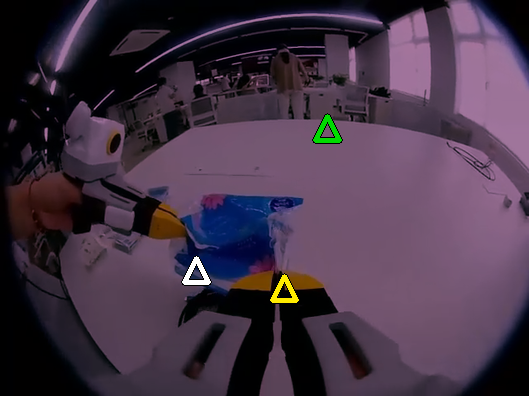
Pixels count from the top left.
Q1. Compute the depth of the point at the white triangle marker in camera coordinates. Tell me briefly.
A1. Roughly 146 millimetres from the viewpoint.

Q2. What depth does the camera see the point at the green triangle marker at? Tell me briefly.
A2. 768 millimetres, roughly.

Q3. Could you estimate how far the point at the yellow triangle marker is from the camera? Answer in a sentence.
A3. It's roughly 85 millimetres from the lens.

